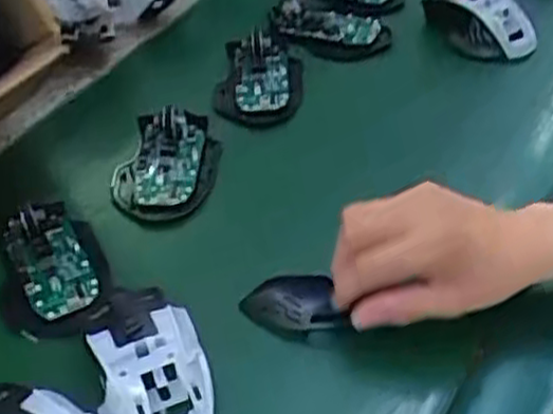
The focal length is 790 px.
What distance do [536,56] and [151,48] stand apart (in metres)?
0.37

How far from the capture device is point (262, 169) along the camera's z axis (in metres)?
0.62

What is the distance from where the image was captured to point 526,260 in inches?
18.47

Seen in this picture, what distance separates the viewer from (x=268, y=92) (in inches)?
27.08

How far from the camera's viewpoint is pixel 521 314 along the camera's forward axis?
477 millimetres

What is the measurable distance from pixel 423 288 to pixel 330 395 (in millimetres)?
82

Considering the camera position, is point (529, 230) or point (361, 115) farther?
point (361, 115)

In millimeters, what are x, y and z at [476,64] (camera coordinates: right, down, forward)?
(186, -132, 739)

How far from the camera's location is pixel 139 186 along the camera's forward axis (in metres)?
0.59

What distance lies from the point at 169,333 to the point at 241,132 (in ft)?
0.70

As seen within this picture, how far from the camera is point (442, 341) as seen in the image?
1.567 feet

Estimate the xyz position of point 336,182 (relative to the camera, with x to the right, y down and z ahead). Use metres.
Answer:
(0.052, -0.021, 0.677)

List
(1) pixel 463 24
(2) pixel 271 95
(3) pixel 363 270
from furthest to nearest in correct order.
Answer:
(1) pixel 463 24 → (2) pixel 271 95 → (3) pixel 363 270

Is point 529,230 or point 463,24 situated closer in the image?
point 529,230

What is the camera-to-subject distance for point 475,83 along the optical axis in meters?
0.73

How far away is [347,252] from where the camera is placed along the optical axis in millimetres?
464

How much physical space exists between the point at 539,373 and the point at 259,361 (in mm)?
163

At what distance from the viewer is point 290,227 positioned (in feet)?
2.15

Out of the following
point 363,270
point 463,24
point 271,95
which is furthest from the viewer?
point 463,24

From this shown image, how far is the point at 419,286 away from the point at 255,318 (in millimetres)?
104

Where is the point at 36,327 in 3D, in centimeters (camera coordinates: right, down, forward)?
(-15.3, 7.7, 49.9)

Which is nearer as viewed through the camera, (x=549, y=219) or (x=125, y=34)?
(x=549, y=219)

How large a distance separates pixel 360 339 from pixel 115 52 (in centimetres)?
48.4
